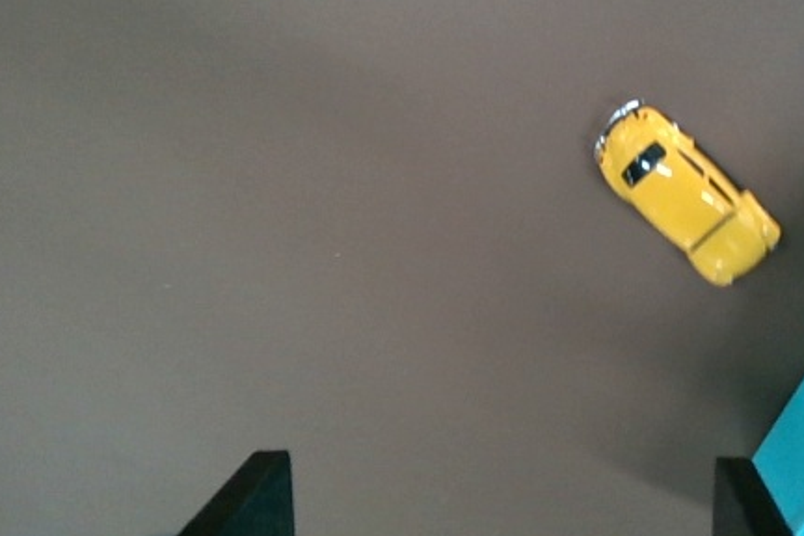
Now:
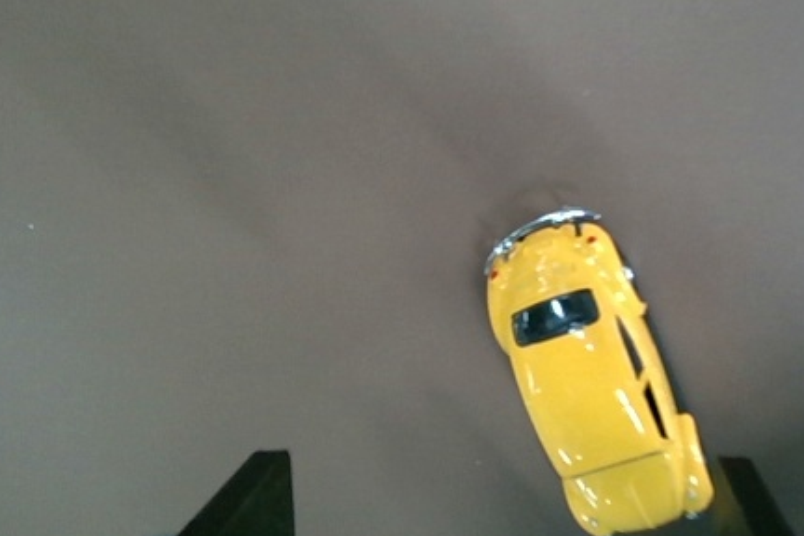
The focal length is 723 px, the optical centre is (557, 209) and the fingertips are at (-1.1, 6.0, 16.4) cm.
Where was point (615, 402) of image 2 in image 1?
[700, 199]
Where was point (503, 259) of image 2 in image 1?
[602, 150]
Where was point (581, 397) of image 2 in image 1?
[678, 203]
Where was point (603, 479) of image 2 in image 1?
[712, 244]
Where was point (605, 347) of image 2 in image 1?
[678, 168]
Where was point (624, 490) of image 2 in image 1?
[727, 247]
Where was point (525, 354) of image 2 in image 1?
[637, 192]
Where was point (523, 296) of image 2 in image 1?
[622, 163]
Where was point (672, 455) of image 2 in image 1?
[744, 215]
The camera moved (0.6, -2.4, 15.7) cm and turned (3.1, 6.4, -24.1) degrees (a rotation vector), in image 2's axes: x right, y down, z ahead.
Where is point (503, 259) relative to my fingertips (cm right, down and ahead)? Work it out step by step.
Match in image 1: (602, 150)
Lens distortion: small
Without the rotation = (602, 150) rotated by (-3.1, -6.4, 24.1) degrees = (535, 195)
Shift in y = 195 - 259 = -64 px
Pixels from centre = 195 - 209 = -14 px
Depth = (focal length * move down - pixels from centre * move ahead) / shift = (723 * (-2.4) - (-14) * 15.7) / (-64) = (-1735.2 - (-219.8)) / (-64) = -1515.4 / (-64) = 23.7 cm
Right of the camera = (x - centre x) * depth / focal length = (503 - 557) * 23.7 / 723 = -1.8 cm
Down from the camera = (y - centre y) * depth / focal length = (259 - 209) * 23.7 / 723 = 1.6 cm
From the fingertips = (right, down, depth) - fingertips = (-1.8, 1.6, 23.7) - (-1.1, 6.0, 16.4) = (-0.7, -4.4, 7.3) cm
Would the fingertips close on that exact spot? no
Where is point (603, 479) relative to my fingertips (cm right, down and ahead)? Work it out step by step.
Match in image 1: (712, 244)
Lens distortion: small
Without the rotation = (712, 244) rotated by (-3.1, -6.4, 24.1) degrees = (597, 325)
Shift in y = 325 - 479 = -154 px
Pixels from centre = 325 - 209 = 116 px
Depth = (focal length * move down - pixels from centre * move ahead) / shift = (723 * (-2.4) - 116 * 15.7) / (-154) = (-1735.2 - 1821.2) / (-154) = -3556.4 / (-154) = 23.1 cm
Right of the camera = (x - centre x) * depth / focal length = (603 - 557) * 23.1 / 723 = 1.5 cm
Down from the camera = (y - centre y) * depth / focal length = (479 - 209) * 23.1 / 723 = 8.6 cm
From the fingertips = (right, down, depth) - fingertips = (1.5, 8.6, 23.1) - (-1.1, 6.0, 16.4) = (2.6, 2.6, 6.7) cm
Would the fingertips close on that exact spot? no
